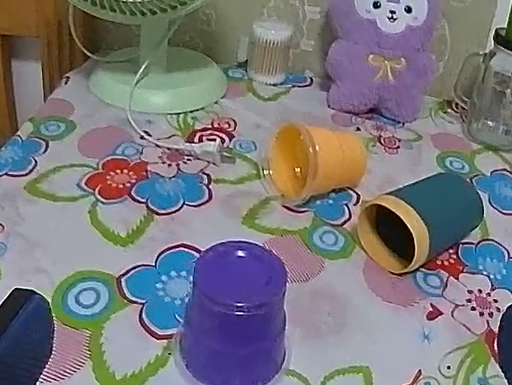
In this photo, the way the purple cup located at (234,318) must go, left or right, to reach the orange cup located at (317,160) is right.
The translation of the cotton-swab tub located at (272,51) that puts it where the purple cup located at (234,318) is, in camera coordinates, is 2.2 cm left, 21.1 cm down and 41.6 cm back.
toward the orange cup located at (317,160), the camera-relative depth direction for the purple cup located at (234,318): farther
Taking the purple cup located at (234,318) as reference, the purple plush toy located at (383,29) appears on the right side in the photo.
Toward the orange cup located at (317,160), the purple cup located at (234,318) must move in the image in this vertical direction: up.
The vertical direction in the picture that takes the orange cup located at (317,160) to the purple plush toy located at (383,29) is up.
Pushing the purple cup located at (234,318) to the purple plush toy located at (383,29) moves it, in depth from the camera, farther
